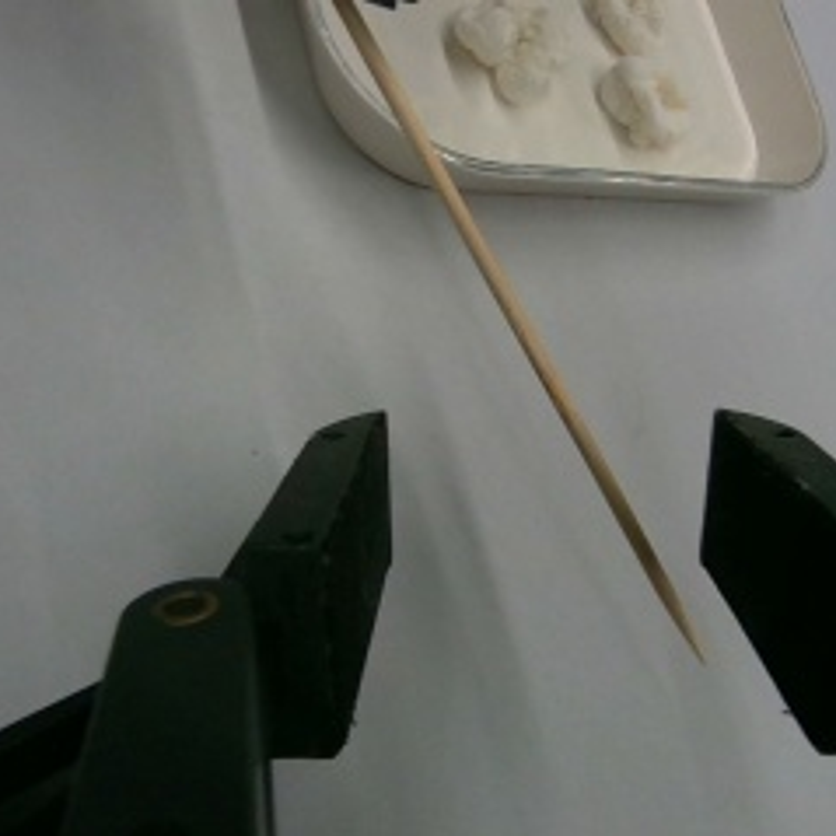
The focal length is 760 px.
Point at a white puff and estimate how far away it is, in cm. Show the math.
Position in the image: (641, 99)
Edges: (612, 69), (676, 134)
Size in pixels = sqrt((676 - 612)^2 + (134 - 69)^2) = 91 px
Actual size: about 2.2 cm
Distance from the camera = focal length * actual size / size in pixels = 760 * 2.2 / 91 = 18.4 cm
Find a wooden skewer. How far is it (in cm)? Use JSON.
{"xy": [390, 85], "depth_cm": 12.8}
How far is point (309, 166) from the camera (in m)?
0.140
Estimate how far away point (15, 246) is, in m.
0.110
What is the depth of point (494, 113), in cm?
16.6
